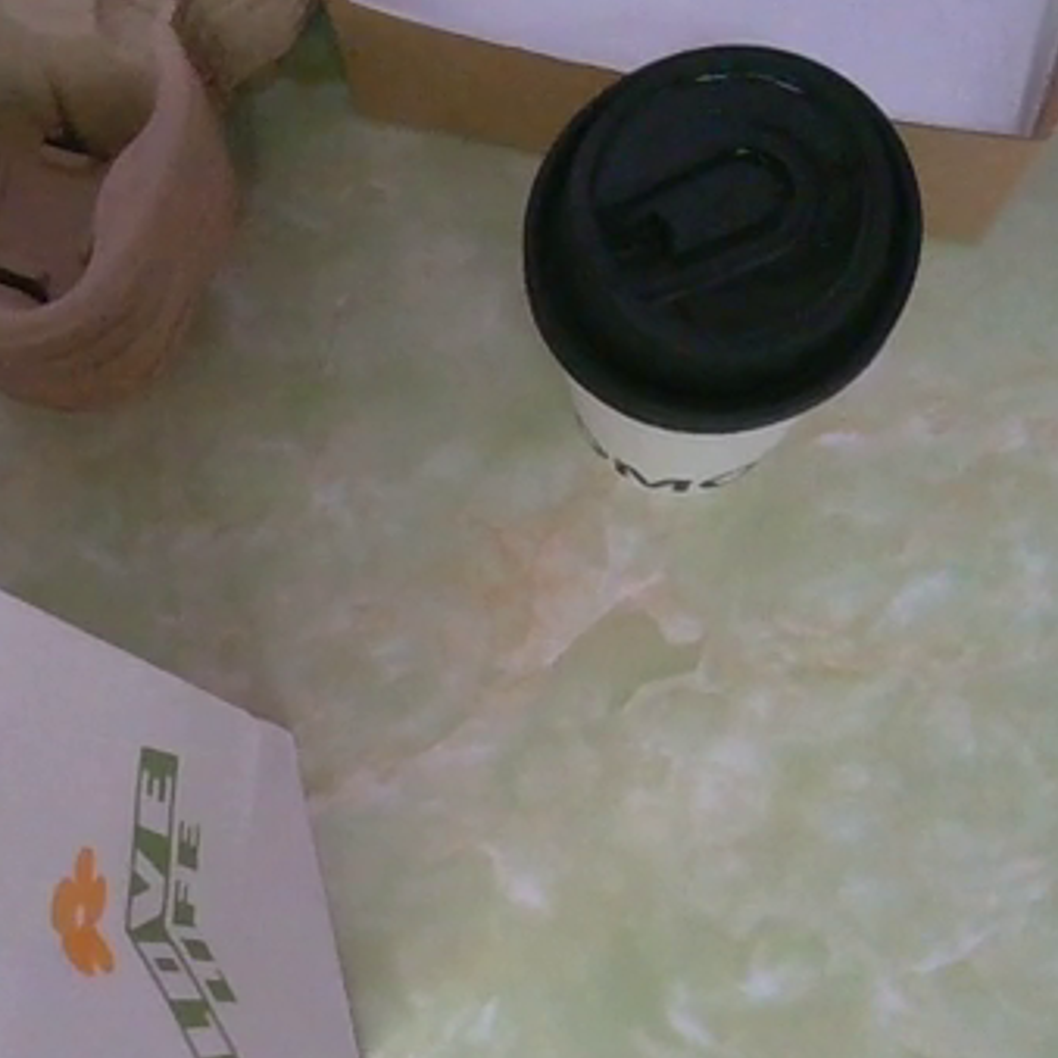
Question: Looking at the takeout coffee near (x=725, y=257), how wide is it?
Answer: 90 mm

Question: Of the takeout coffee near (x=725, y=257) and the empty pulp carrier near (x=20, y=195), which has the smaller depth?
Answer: the takeout coffee

